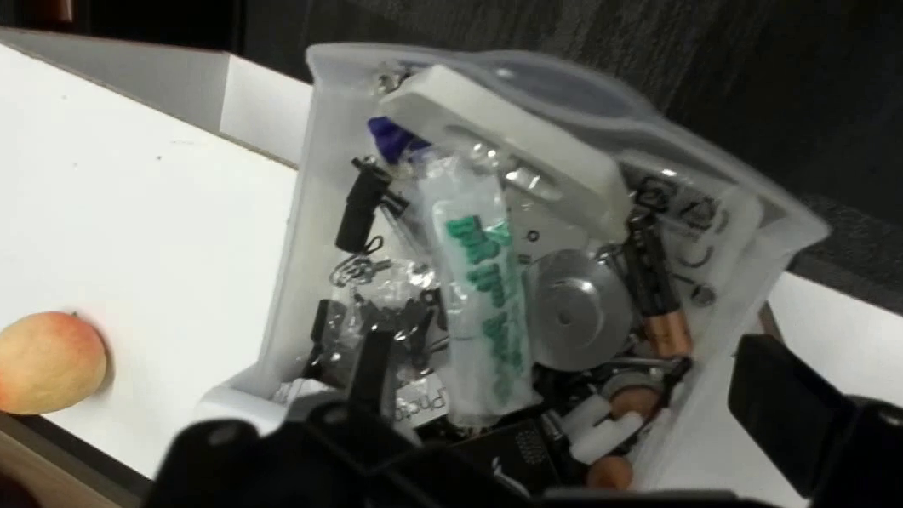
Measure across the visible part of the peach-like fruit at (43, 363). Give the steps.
Actual size ≈ 7.2 cm
Edge pixels: (41, 313), (45, 414)
Size in the image = √((45 − 41)² + (414 − 313)²) = 101 px
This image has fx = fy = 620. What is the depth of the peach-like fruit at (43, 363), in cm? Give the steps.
Distance = focal length × actual size / size in the image = 620 × 7.2 / 101 = 44.2 cm
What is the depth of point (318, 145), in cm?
21.0
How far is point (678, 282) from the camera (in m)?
0.217
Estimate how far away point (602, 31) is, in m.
1.015
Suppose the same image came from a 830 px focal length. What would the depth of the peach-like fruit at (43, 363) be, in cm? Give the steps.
Distance = focal length × actual size / size in the image = 830 × 7.2 / 101 = 59.2 cm
